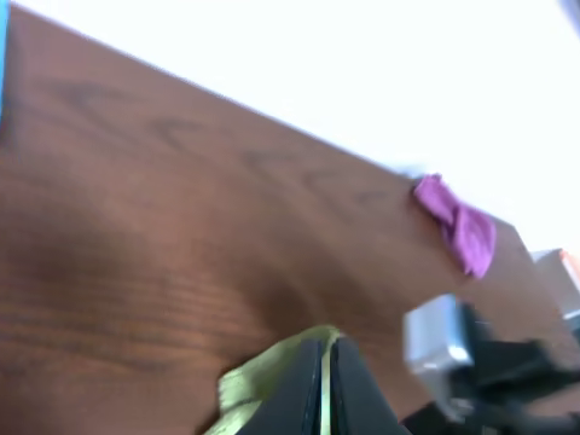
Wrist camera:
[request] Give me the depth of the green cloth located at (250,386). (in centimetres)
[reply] The green cloth located at (250,386) sits about 32.9 cm away.
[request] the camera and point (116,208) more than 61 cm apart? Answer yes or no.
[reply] No
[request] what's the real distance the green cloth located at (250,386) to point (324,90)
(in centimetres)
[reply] Looks like 42.9 cm.
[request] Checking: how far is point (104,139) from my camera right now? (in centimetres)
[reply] Around 38.3 cm.
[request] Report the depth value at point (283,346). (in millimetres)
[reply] Its depth is about 373 mm.
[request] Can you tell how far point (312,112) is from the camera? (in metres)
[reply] I'd estimate 0.617 m.
